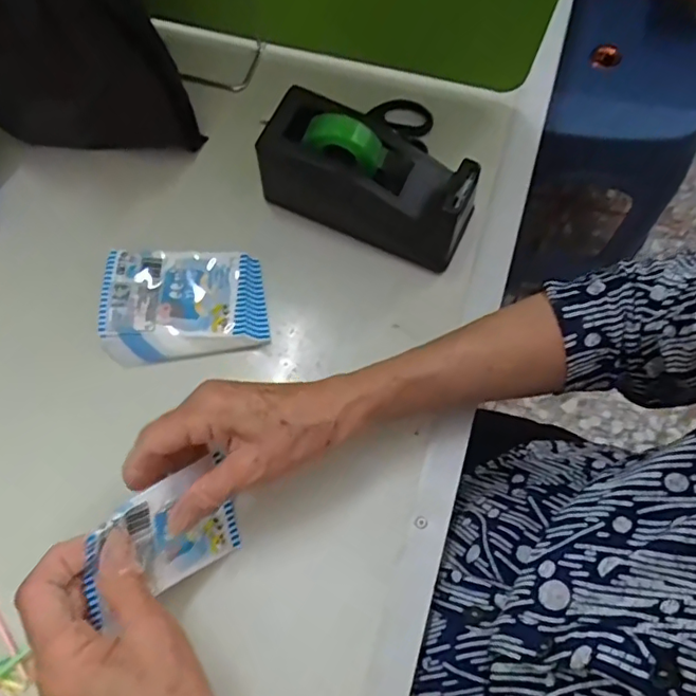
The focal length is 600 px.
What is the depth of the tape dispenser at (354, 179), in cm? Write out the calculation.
Endpoints: (261, 131), (470, 219)
Real span ≈ 15.8 cm
Span in the image = √((470 - 261)² + (219 - 131)²) = 227 px
Distance from the camera = focal length · real span / span in the image = 600 · 15.8 / 227 = 41.8 cm
